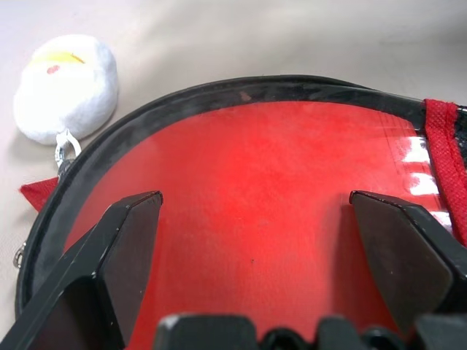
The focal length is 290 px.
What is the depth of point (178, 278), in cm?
10.0
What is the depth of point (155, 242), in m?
0.11
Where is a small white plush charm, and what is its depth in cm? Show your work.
Position in the image: (67, 91)
Opposite edges: (18, 89), (117, 89)
Size in pixels = 117 − 18 = 99 px
Physical size ≈ 5.5 cm
Distance from the camera = focal length × physical size / size in pixels = 290 × 5.5 / 99 = 16.1 cm
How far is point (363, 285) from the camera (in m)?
0.09
